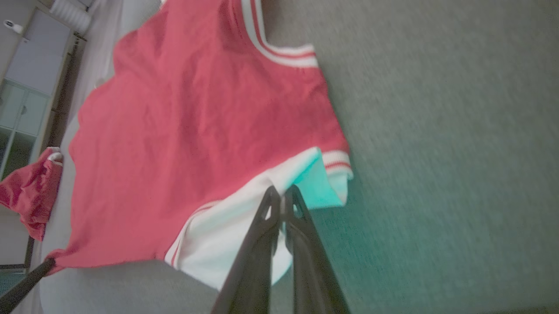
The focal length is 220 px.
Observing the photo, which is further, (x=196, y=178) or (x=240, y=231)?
(x=196, y=178)

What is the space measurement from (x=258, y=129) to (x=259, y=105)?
0.055 feet

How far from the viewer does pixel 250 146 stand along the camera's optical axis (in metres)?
0.158

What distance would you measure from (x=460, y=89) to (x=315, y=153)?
8.5 cm

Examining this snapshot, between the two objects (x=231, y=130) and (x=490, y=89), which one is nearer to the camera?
(x=490, y=89)

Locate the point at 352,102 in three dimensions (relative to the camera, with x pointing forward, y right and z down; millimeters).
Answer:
(138, 47, -47)

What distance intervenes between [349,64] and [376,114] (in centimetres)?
4.0

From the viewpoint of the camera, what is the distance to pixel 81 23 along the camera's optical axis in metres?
2.442

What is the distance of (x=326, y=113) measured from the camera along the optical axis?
14.0 centimetres

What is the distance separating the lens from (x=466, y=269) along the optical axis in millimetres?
106

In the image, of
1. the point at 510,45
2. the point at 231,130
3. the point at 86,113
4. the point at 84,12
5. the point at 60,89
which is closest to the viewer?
the point at 510,45

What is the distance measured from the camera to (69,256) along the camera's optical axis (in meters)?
0.279

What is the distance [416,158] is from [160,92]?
0.816 feet

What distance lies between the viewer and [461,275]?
0.107 meters

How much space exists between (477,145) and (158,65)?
11.71 inches

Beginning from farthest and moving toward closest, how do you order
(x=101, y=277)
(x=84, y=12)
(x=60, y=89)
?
(x=84, y=12) > (x=60, y=89) > (x=101, y=277)

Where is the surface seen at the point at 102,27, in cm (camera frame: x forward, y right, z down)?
(213.1, -184.3, -153.5)

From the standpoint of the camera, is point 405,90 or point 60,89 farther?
point 60,89

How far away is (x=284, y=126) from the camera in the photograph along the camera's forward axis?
14.7cm

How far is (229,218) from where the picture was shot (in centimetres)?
13.1

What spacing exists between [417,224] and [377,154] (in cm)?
4.5

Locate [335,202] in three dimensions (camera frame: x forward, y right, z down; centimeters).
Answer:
(12.7, 3.3, 1.6)

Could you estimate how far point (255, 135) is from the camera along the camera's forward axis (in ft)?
0.508
